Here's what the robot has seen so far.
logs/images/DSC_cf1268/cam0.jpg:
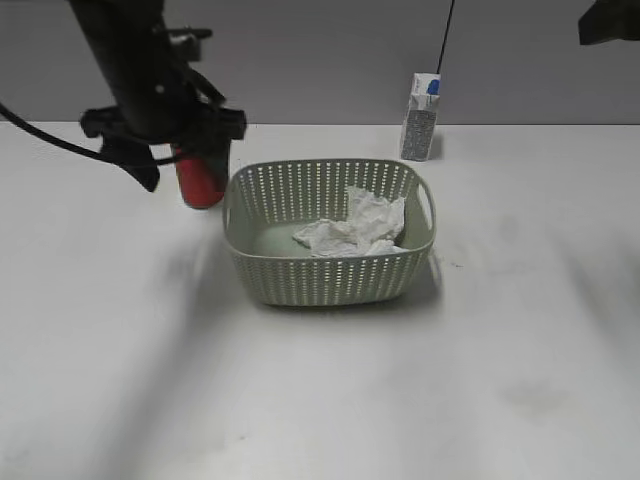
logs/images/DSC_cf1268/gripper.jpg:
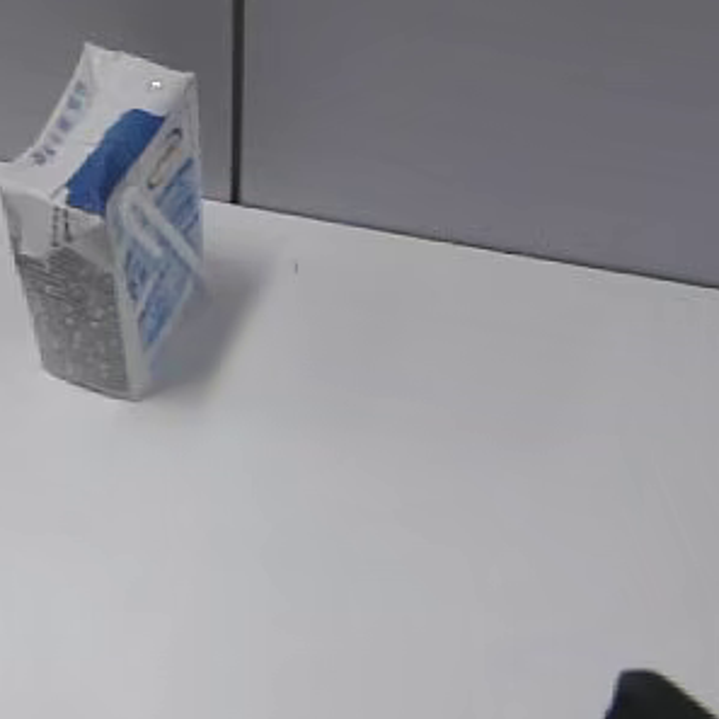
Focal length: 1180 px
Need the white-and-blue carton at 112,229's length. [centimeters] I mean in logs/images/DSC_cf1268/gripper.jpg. 11.5
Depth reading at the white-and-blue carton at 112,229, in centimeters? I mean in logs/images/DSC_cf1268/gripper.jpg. 35.2
